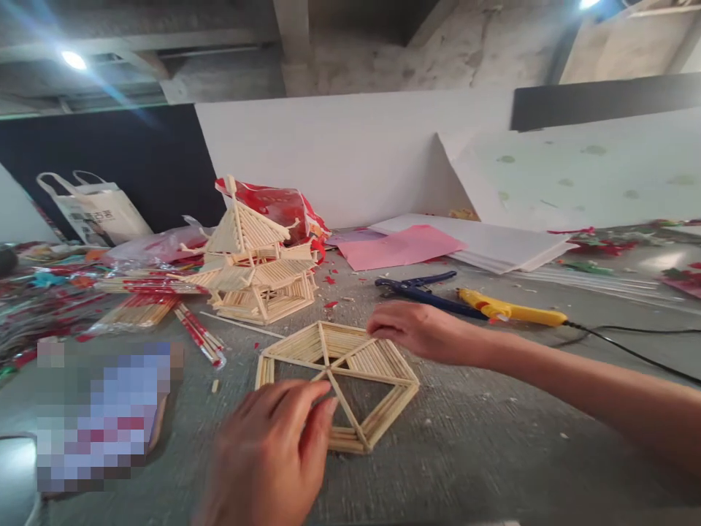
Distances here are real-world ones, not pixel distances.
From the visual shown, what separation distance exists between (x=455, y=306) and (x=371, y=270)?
8.47 inches

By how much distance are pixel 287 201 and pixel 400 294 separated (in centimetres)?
50.1

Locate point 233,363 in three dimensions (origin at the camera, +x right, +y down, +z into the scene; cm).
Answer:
(-15.4, 17.5, 28.9)

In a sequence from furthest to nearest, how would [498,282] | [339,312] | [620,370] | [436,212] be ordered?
1. [436,212]
2. [498,282]
3. [339,312]
4. [620,370]

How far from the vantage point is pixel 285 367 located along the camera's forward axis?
0.29 meters

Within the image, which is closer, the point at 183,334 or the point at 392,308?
the point at 392,308

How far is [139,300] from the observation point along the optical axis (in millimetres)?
404

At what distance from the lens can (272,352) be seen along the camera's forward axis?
302 millimetres

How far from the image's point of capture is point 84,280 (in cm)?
54.3

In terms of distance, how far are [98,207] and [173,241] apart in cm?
39.7

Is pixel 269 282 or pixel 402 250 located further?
pixel 402 250

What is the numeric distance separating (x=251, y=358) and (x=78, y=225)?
40.67 inches

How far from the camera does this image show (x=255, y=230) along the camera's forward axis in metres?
0.33

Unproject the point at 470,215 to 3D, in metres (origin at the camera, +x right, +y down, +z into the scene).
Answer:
(0.440, -0.237, 0.907)

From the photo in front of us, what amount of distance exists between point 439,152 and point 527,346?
91.8cm

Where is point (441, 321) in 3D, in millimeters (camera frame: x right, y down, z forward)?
(86, 75, 232)

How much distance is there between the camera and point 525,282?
19.31 inches

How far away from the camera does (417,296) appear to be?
422mm

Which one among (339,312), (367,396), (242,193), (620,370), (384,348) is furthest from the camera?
(242,193)

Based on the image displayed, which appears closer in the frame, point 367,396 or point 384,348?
point 367,396

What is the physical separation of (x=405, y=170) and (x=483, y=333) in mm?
880

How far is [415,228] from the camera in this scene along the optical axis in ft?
2.45

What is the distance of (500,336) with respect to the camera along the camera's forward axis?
0.23 m
